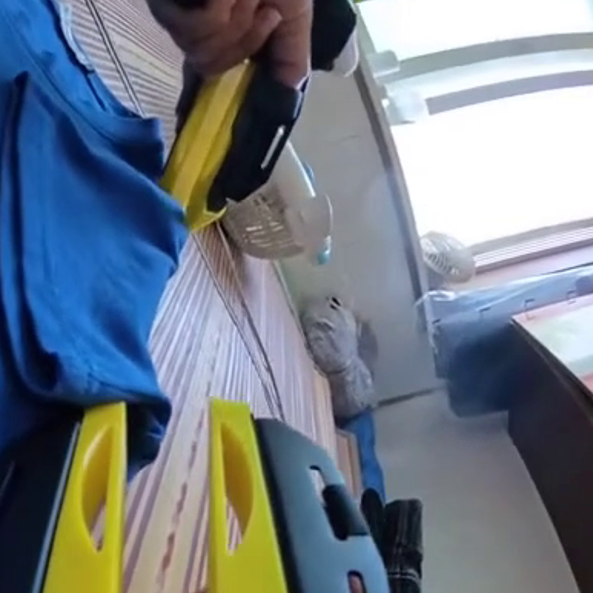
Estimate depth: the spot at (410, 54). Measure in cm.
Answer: Somewhere near 212.7 centimeters.
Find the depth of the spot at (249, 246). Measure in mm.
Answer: Looks like 1011 millimeters.
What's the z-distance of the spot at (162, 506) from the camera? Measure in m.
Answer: 0.267 meters, roughly.
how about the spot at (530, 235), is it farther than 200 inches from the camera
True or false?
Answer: false
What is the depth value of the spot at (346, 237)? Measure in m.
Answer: The depth is 2.148 meters.
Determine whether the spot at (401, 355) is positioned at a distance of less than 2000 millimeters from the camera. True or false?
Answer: false
